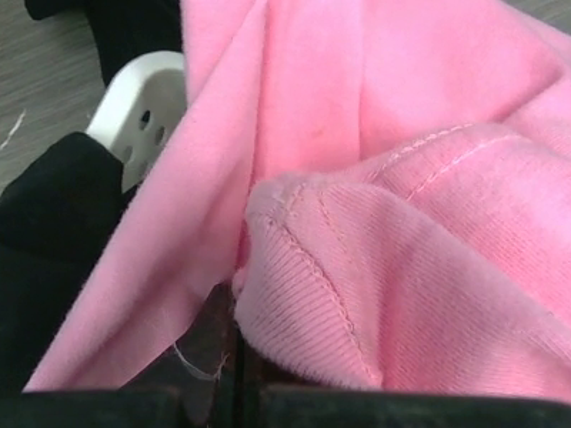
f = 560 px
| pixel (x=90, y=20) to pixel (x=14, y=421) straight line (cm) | 29.4 |
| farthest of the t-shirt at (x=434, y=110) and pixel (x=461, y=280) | t-shirt at (x=434, y=110) |
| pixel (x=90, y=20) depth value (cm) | 28.9 |
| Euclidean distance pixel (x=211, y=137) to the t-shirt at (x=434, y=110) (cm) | 7.6 |
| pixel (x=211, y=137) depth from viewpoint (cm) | 13.2 |
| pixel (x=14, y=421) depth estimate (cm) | 3.2 |
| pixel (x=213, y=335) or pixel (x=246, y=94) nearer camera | pixel (x=213, y=335) |
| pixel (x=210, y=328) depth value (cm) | 11.1 |
